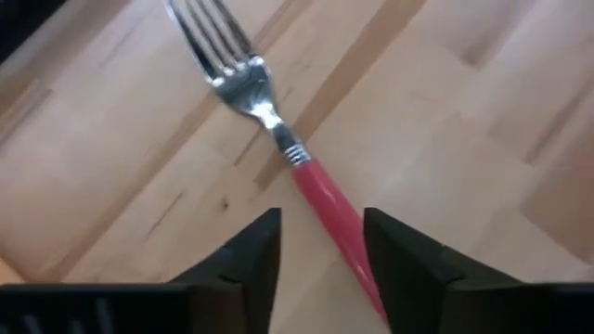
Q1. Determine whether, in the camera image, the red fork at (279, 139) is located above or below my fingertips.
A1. Above.

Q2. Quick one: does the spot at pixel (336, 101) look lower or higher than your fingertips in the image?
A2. Higher.

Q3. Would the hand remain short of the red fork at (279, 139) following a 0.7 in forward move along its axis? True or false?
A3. True.

